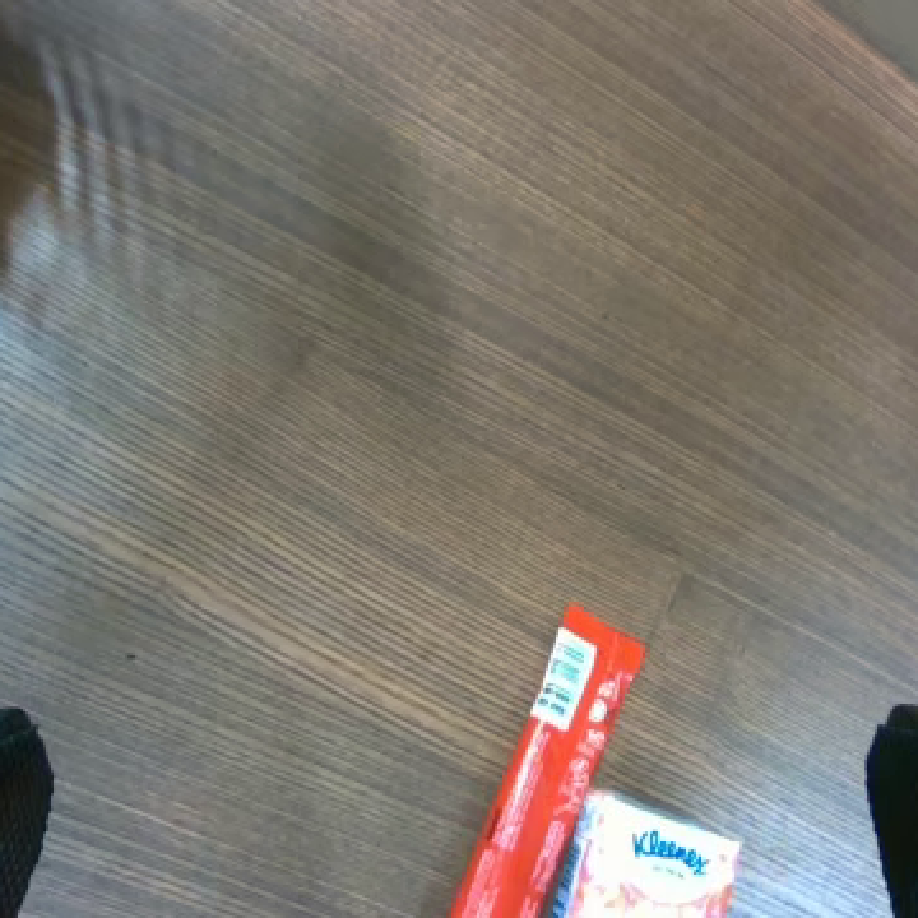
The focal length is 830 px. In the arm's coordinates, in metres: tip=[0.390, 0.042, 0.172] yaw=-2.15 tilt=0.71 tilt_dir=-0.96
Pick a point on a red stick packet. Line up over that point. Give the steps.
Red stick packet: at (595, 664)
Spot straight below the gripper: (285, 667)
Offset right in the image: about 0.111 m
Offset up in the image: about 0.000 m
Image right, in the arm's axes = (cos(yaw), sin(yaw)) = (cos(-2.15), sin(-2.15)) = (-0.547, -0.837)
Image up, in the arm's axes = (-sin(yaw), cos(yaw)) = (0.837, -0.547)
Move = offset right * image right + offset up * image up = 0.111 * (-0.547, -0.837) + 0.000 * (0.837, -0.547) = (-0.061, -0.093) m
Target = tip + move = (0.390, 0.042) + (-0.061, -0.093) = (0.329, -0.051) m
Length of the move = sqrt((-0.061)^2 + (-0.093)^2) = 0.111 m
Already lined up (within 0.02 m)? 0.111 >= 0.02, so no
